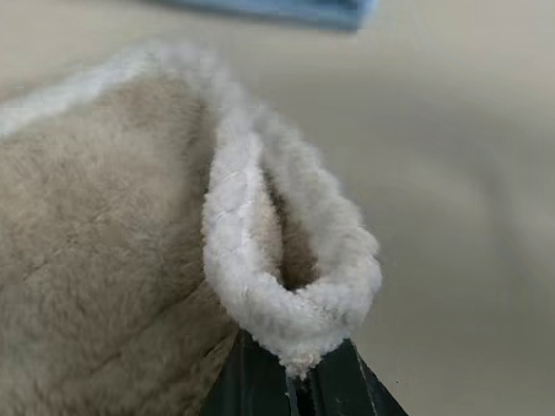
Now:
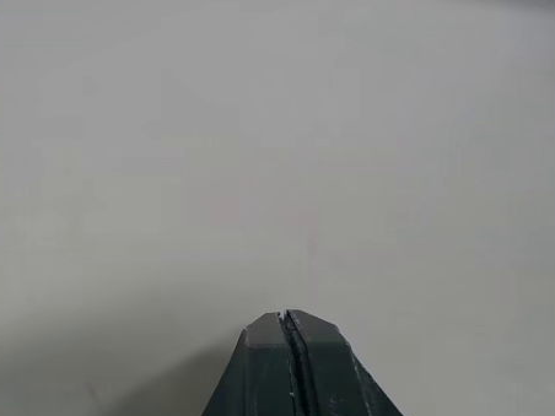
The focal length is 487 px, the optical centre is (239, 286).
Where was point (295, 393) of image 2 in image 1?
on the gripper
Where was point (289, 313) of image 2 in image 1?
moved
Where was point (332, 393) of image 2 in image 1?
on the gripper
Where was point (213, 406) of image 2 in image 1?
on the gripper
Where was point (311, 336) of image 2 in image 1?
on the gripper
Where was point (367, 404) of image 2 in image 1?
on the gripper
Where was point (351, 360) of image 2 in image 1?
on the gripper
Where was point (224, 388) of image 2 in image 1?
on the gripper
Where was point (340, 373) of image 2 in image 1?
on the gripper
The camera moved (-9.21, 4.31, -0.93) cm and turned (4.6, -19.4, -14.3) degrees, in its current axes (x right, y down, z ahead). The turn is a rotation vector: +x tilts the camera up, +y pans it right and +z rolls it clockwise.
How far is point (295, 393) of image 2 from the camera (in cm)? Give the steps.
Match in image 1: it moves with the camera, so can't triangulate
Estimated depth: about 6.9 cm
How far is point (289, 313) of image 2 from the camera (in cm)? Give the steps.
Match in image 1: it moved, so can't triangulate
Estimated depth: about 9.3 cm
